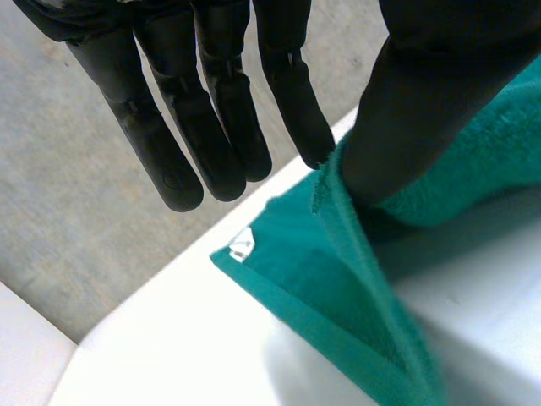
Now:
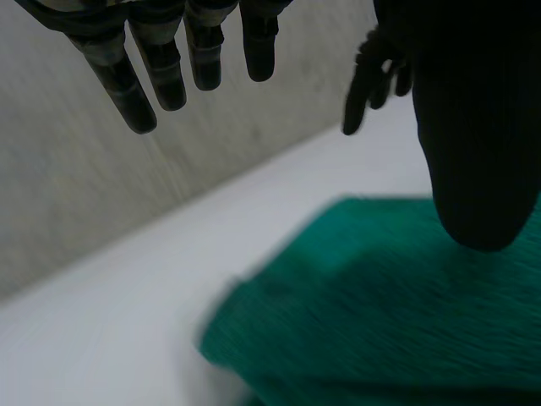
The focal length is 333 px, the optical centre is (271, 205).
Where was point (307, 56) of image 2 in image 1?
out of view
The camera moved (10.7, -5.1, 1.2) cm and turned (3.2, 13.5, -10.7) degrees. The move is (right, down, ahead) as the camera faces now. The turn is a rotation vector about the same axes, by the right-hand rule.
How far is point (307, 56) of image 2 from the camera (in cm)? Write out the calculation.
In image 1: out of view, so can't triangulate
Depth ≈ 77.5 cm
